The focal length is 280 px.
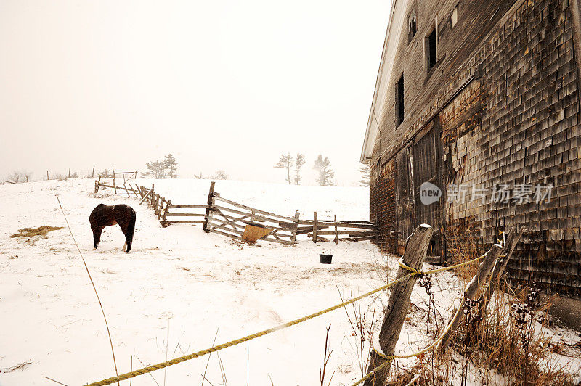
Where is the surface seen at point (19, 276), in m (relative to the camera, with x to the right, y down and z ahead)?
(-5.25, 1.61, 5.50)

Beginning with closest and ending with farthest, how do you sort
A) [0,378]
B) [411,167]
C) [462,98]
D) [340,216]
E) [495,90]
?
1. [0,378]
2. [495,90]
3. [462,98]
4. [411,167]
5. [340,216]

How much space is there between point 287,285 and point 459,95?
553 centimetres

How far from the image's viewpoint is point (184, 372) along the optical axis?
2.84 meters

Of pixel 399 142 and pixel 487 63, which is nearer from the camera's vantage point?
pixel 487 63

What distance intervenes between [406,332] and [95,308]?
173 inches

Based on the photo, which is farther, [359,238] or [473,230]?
[359,238]

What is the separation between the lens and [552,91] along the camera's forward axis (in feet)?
12.3

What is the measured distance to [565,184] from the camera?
11.7 ft

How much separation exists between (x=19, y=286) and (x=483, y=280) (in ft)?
22.2

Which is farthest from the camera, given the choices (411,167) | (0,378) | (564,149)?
(411,167)

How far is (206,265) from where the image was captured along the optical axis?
755 cm

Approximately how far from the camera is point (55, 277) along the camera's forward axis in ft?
18.3

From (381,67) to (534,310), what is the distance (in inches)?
498

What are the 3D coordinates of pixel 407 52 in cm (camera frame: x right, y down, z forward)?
(419, -505, 1017)

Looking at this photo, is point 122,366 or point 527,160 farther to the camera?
point 527,160

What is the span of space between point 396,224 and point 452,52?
5.83m

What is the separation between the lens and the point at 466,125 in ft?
19.1

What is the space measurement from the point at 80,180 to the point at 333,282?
35771mm

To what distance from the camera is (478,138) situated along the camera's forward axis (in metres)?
5.40

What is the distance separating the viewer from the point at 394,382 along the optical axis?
2.63 meters

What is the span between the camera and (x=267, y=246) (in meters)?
12.0

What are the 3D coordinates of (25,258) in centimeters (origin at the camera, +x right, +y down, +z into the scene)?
(-687, 170, 733)
